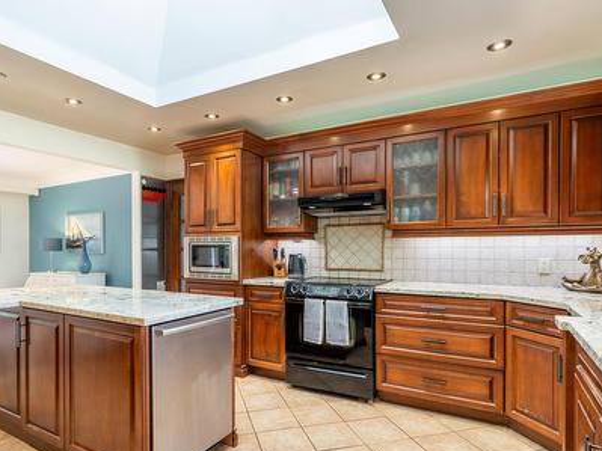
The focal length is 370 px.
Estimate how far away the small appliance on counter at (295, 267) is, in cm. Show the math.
Edge pixels: (296, 253), (296, 278)
Real span ≈ 26.6 cm
Apparent span = 278 - 253 = 25 px
Distance from the camera = focal length * real span / apparent span = 370 * 26.6 / 25 = 393.7 cm
